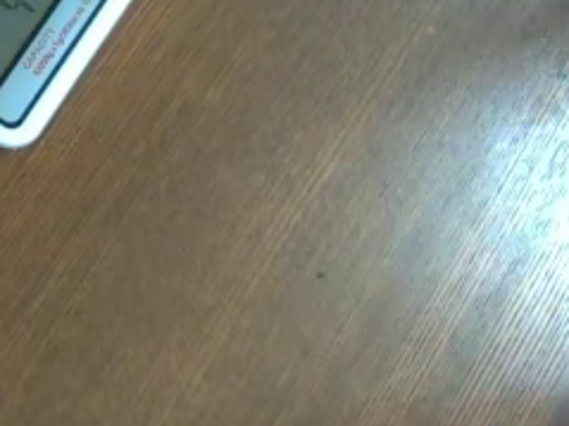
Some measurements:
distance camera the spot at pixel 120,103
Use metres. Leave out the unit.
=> 0.310
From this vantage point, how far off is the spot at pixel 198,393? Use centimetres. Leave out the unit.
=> 30.0
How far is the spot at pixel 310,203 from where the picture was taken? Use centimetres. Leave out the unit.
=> 32.6
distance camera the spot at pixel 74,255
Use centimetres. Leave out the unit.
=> 29.4
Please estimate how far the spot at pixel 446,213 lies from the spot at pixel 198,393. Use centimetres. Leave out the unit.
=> 12.7
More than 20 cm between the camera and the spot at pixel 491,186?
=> yes
